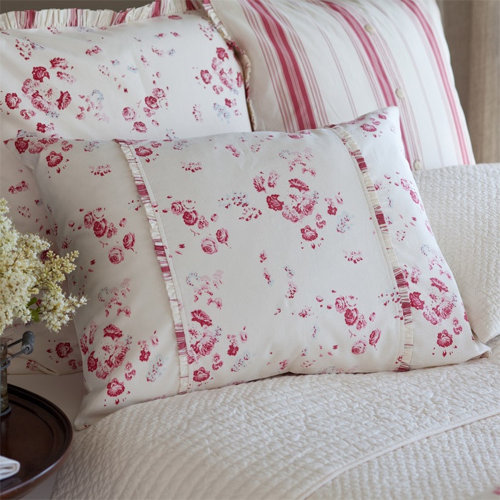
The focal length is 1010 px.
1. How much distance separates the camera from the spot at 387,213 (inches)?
63.4in.
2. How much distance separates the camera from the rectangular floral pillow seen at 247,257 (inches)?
59.2in.
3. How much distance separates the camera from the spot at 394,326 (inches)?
61.7in.
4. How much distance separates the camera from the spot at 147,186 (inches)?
59.9in.
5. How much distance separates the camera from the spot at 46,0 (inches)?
79.5in.
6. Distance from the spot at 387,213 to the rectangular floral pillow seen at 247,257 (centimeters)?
25.8cm.
